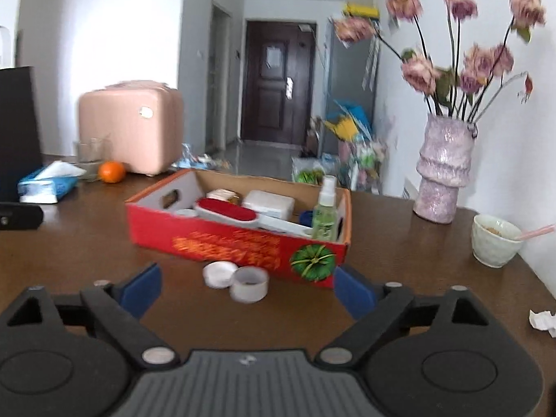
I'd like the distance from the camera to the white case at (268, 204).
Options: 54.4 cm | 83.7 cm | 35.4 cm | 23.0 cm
54.4 cm
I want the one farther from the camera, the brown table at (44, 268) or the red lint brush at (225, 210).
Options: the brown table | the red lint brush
the red lint brush
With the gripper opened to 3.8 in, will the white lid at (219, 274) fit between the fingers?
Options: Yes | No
Yes
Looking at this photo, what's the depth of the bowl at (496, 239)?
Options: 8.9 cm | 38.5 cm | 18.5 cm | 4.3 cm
38.5 cm
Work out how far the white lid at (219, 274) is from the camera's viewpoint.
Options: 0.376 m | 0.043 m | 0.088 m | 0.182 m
0.376 m
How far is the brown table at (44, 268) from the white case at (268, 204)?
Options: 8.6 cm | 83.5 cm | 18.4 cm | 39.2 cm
39.2 cm
